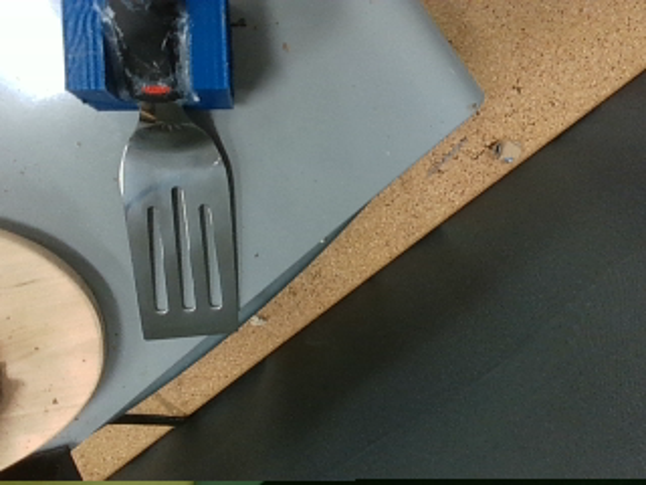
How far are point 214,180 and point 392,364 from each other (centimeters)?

23.3 cm

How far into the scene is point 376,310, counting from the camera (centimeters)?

50.7 cm

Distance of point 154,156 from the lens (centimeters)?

24.6 cm

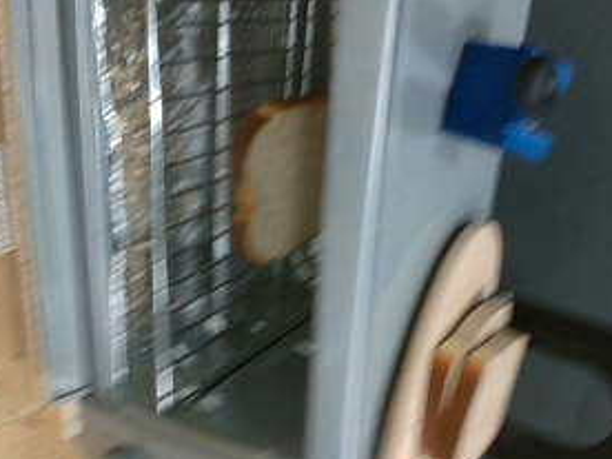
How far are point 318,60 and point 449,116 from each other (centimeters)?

20.7 cm

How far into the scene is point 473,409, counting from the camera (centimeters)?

37.7 cm

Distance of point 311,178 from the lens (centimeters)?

44.8 cm

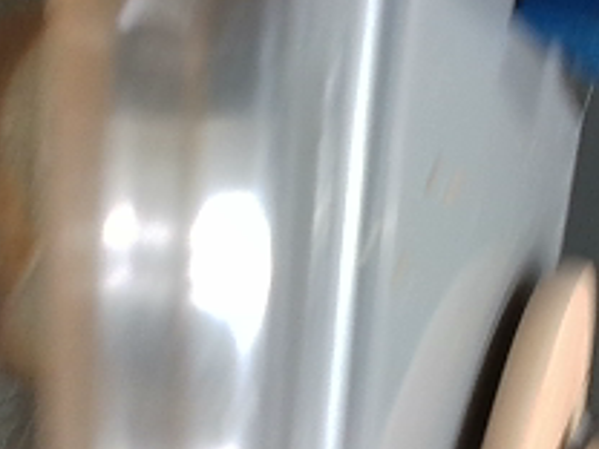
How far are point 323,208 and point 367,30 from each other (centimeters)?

2.6 cm

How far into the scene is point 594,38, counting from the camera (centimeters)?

17.8 cm

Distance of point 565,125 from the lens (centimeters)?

24.9 cm

